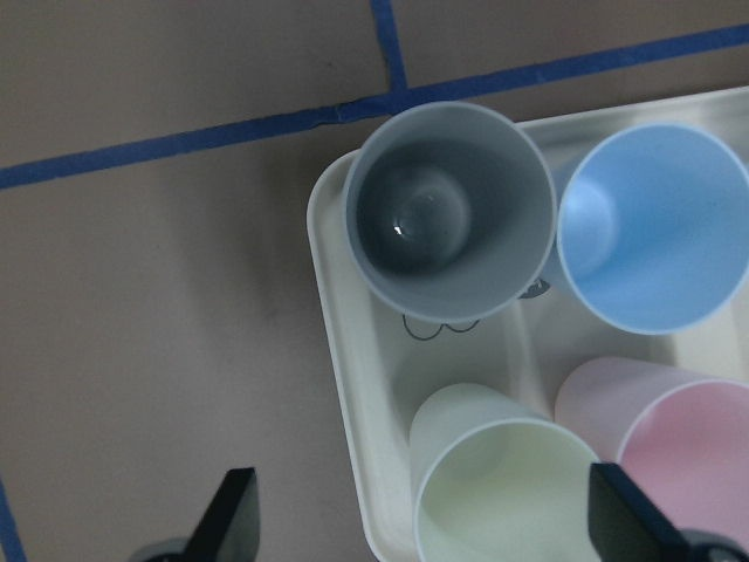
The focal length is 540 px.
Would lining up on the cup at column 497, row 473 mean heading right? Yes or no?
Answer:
yes
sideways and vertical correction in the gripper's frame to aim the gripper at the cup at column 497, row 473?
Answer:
Right by 1.7 in, down by 1.7 in.
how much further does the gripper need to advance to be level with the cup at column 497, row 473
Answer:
3.6 in.
